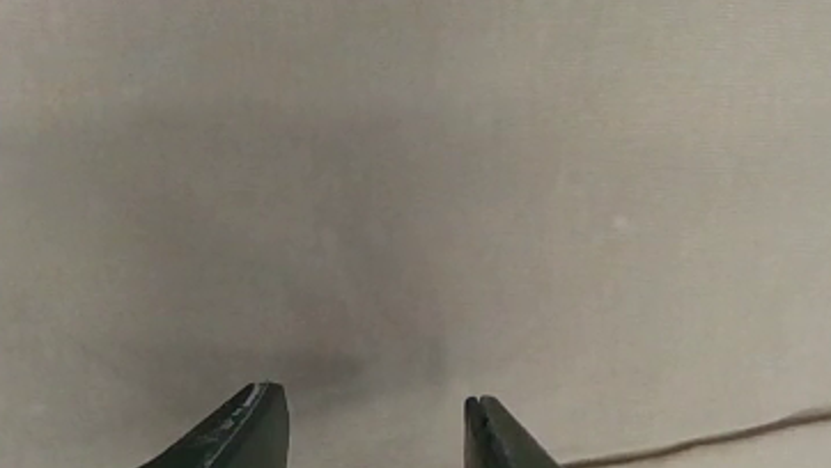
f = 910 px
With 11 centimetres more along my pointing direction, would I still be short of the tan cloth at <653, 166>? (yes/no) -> no
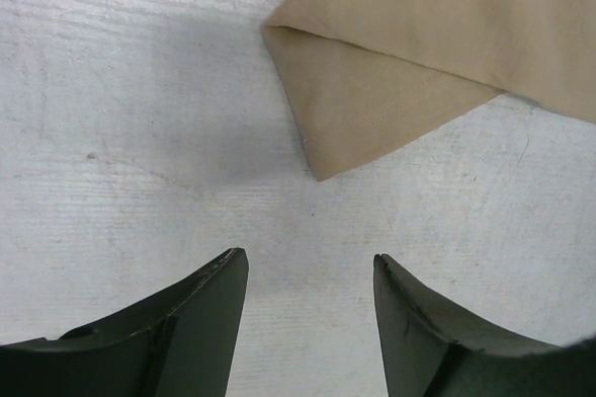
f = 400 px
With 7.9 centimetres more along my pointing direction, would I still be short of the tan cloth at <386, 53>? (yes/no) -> yes
